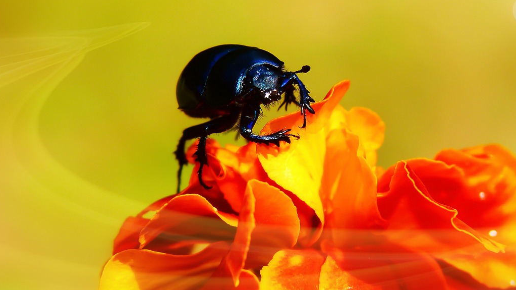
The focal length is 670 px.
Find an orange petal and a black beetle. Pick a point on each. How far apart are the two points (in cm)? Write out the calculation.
Orange petal: at (486, 209), depth ~ 7.7 cm
Black beetle: at (234, 96), depth ~ 7.6 cm
Difference in the image plane ~ 3.2 cm
Depth difference = 7.7 - 7.6 = 0.1 cm
Total distance = sqrt(difference in the image plane**2 + depth difference**2) = sqrt(3.2**2 + 0.1**2) = 3.2 cm
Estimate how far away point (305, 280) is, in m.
0.066
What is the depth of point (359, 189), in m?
0.070
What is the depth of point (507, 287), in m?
0.073
